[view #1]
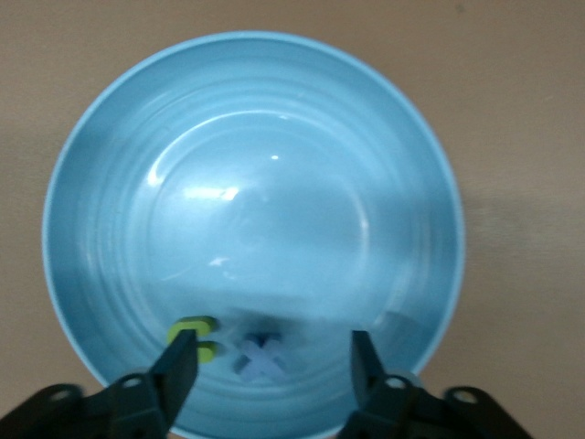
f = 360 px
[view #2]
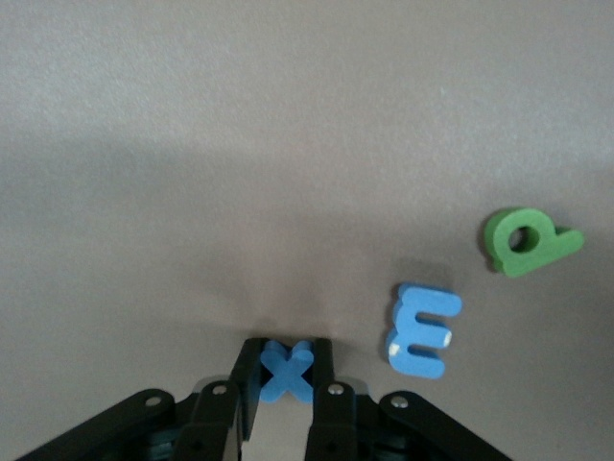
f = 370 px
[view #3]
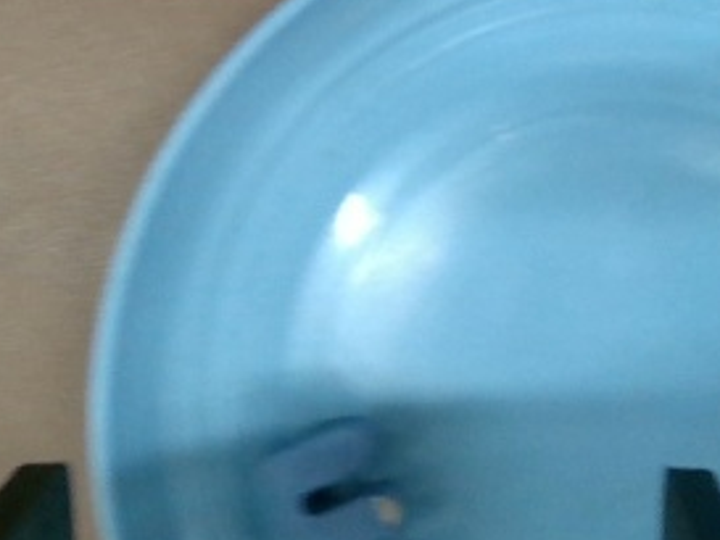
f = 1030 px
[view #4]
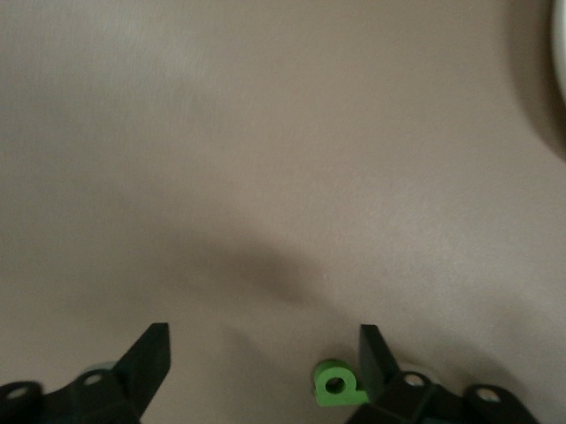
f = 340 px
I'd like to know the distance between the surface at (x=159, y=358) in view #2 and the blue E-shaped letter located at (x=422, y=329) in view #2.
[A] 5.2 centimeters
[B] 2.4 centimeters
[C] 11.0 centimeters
C
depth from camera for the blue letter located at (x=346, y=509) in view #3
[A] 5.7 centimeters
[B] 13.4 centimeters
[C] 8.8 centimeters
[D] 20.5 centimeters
D
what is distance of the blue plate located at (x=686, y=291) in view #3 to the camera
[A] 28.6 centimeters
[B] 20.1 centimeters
B
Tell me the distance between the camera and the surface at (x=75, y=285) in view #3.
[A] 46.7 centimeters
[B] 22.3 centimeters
B
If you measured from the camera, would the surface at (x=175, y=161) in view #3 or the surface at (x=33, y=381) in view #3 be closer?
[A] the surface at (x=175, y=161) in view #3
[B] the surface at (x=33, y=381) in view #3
A
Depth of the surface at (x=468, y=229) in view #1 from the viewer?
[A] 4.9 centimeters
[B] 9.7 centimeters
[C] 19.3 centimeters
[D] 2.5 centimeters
C
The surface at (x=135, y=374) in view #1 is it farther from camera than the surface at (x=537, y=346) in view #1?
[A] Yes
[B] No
B
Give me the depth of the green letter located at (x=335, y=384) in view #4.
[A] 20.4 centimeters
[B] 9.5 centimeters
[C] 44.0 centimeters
A
